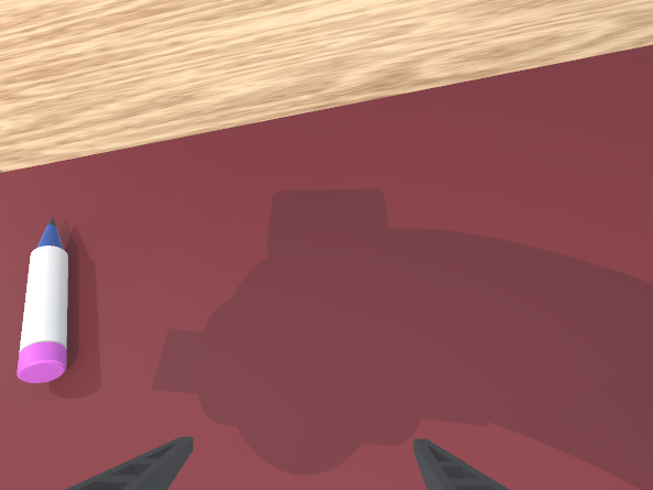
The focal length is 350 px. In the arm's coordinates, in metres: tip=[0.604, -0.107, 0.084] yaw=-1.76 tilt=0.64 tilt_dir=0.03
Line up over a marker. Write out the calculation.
Marker: at (45, 312)
Where the gripper would land if lowered straight down: (318, 457)
Error right in the picture ~ -0.144 m
Error up in the picture ~ 0.066 m
Picture right, in the arm's axes = (cos(yaw), sin(yaw)) = (cos(-1.76), sin(-1.76)) = (-0.188, -0.982)
Picture up, in the arm's axes = (-sin(yaw), cos(yaw)) = (0.982, -0.188)
Move = error right * picture right + error up * picture up = -0.144 * (-0.188, -0.982) + 0.066 * (0.982, -0.188) = (0.092, 0.129) m
Target = tip + move = (0.604, -0.107) + (0.092, 0.129) = (0.696, 0.022) m
Distance to move = sqrt(0.092**2 + 0.129**2) = 0.158 m
Lined up to begin with (within 0.02 m)? 0.158 >= 0.02, so no
